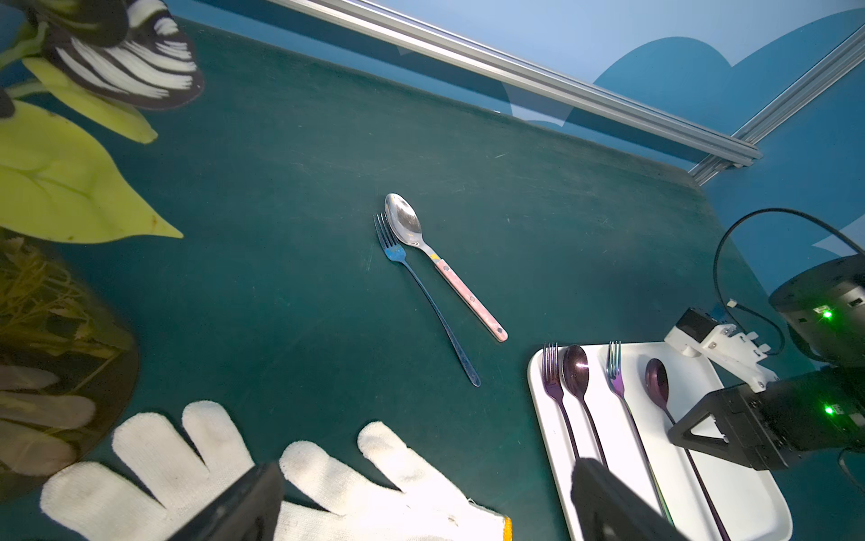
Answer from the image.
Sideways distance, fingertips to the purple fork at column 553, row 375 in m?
0.139 right

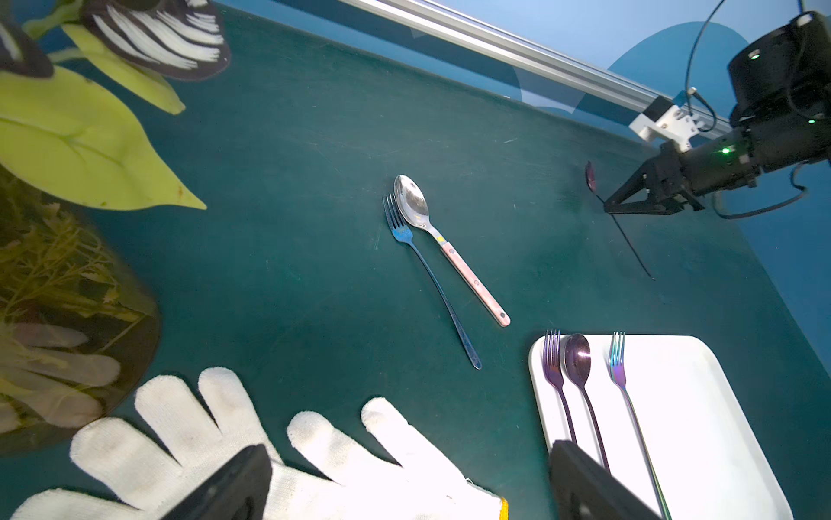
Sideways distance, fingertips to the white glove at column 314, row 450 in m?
0.075 left

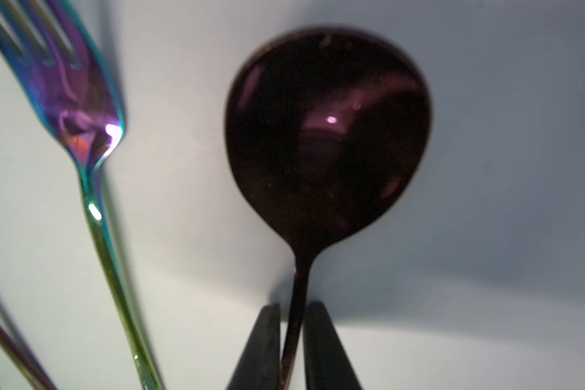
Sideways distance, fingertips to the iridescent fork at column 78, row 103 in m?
0.056 left

